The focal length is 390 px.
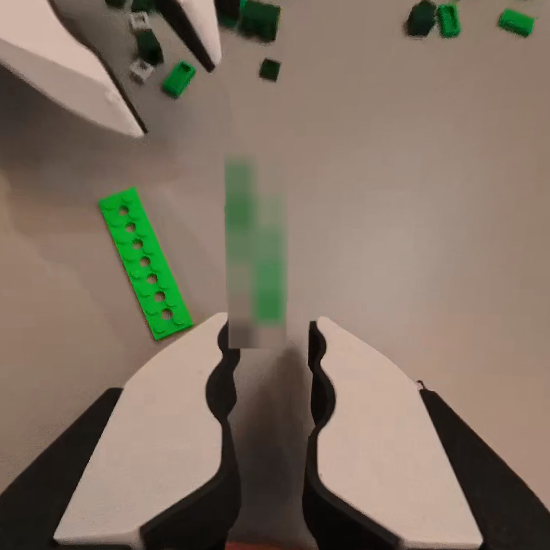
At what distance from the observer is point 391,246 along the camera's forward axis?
17.6 centimetres

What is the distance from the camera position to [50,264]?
0.531 feet

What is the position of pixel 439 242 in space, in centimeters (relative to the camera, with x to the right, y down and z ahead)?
(7.3, -1.2, 17.9)

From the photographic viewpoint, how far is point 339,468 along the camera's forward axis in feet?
0.22

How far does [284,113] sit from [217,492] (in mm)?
173

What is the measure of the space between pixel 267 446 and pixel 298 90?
0.530 ft

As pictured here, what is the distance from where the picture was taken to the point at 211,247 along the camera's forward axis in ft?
0.56

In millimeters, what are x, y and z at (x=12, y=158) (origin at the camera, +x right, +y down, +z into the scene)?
(-111, -46, 177)

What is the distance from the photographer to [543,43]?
222 mm

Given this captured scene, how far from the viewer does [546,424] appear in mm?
153

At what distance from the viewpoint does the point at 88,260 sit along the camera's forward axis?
164 mm

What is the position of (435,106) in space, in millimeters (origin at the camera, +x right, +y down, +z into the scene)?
(76, -75, 204)

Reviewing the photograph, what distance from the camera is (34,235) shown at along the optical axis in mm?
166

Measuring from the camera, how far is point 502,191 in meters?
0.19
